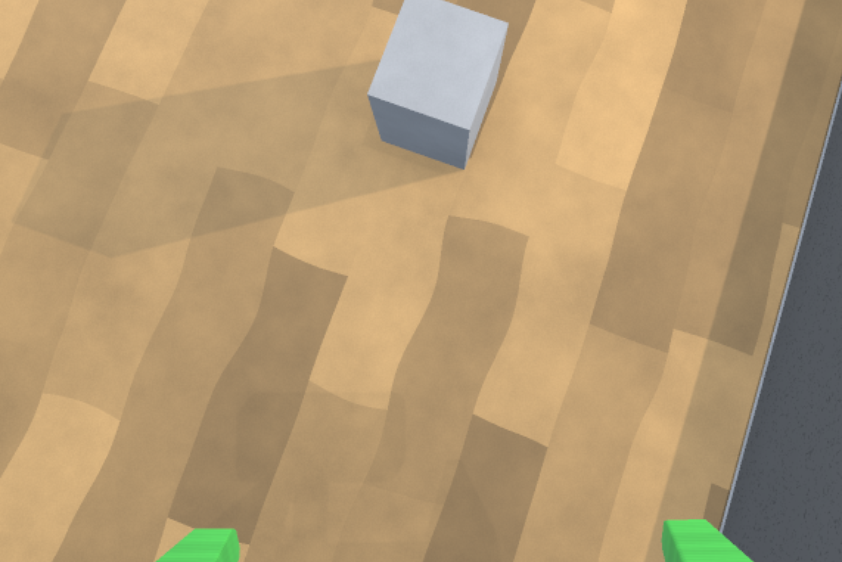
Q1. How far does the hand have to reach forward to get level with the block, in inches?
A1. 10 in

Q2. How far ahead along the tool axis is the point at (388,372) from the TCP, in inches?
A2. 9 in

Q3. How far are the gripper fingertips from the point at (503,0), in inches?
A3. 14 in

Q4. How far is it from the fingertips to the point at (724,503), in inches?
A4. 13 in

